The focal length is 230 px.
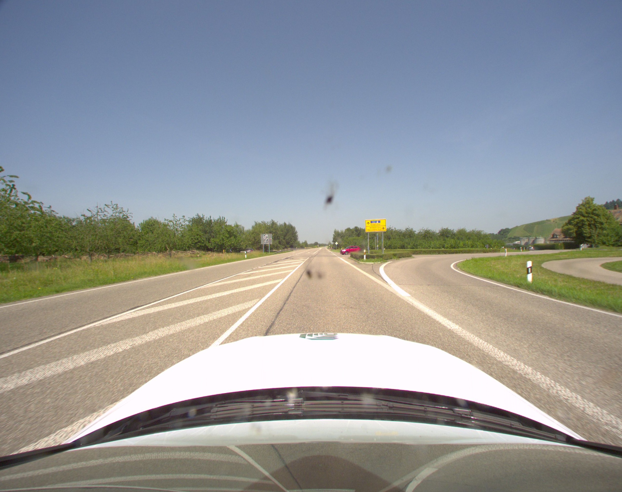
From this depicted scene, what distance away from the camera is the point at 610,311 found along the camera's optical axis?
5.20 metres

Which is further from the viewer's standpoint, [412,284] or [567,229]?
[567,229]

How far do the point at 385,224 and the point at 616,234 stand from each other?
68.4m

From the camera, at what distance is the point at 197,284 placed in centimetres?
977

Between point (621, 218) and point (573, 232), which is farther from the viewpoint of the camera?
point (621, 218)

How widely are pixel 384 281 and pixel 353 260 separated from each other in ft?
48.3

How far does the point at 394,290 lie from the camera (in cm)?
794

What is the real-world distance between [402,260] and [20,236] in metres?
28.2

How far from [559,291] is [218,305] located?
9.75 metres

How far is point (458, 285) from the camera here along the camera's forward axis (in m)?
8.70

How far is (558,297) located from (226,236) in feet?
156

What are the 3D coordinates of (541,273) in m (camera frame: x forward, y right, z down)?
(13.21, 12.81, 1.63)

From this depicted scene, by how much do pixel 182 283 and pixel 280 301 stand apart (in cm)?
608

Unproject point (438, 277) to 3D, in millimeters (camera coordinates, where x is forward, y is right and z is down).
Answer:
(10893, 5752, 1505)

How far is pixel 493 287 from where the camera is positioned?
8275 millimetres

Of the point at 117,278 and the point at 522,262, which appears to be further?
the point at 522,262

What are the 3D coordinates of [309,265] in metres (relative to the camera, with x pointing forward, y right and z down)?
(18.36, -0.47, 1.65)

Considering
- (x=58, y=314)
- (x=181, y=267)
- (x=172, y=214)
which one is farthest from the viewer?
(x=172, y=214)

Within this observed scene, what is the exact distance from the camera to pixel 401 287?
8374mm

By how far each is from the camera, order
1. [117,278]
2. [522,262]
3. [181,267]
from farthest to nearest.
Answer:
1. [522,262]
2. [181,267]
3. [117,278]

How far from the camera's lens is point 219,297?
7135 mm

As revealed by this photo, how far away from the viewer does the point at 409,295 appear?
23.2ft

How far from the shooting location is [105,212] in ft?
101
